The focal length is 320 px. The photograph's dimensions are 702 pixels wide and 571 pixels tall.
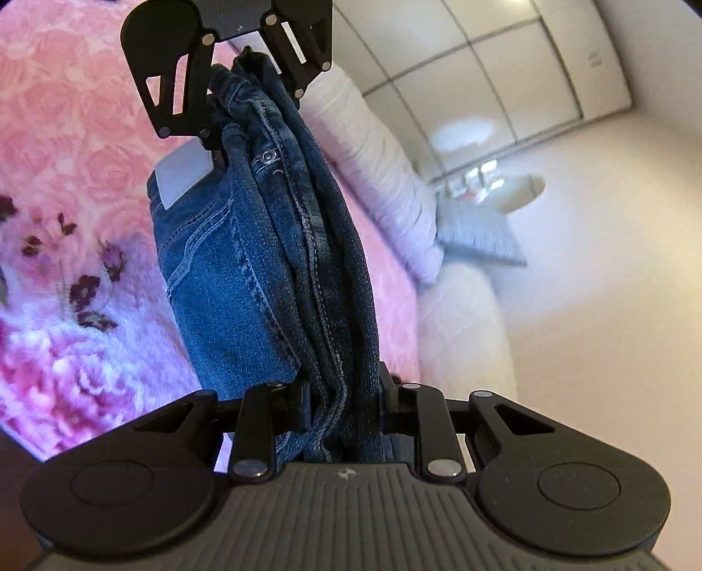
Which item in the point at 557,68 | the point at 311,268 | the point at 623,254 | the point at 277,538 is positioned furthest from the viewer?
the point at 557,68

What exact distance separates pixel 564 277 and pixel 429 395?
132.3 centimetres

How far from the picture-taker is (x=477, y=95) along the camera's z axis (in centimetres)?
187.5

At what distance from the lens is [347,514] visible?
4.6 centimetres

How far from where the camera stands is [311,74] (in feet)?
0.828

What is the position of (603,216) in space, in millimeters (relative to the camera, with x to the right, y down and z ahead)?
(1189, -383, 1117)

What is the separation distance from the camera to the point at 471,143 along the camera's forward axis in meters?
2.131

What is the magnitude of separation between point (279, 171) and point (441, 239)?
1.183m

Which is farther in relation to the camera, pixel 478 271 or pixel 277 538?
pixel 478 271

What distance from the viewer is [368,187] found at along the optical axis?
1.056 m

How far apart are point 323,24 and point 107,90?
0.392 m

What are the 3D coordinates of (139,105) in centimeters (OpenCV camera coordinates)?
(-34.8, -32.7, 39.2)

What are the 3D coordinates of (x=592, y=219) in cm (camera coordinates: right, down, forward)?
(113.7, -37.0, 114.7)

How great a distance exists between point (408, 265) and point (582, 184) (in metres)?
1.106

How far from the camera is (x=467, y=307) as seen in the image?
3.679 feet

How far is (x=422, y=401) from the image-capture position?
88 millimetres

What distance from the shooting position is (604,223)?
109.8 cm

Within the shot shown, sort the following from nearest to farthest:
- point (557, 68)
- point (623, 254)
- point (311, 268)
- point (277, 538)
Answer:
1. point (277, 538)
2. point (311, 268)
3. point (623, 254)
4. point (557, 68)

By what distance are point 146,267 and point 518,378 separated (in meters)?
1.096

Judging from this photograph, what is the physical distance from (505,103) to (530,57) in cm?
44.6

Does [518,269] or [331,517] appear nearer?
[331,517]

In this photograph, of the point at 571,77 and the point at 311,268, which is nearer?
the point at 311,268

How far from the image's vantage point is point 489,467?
55mm
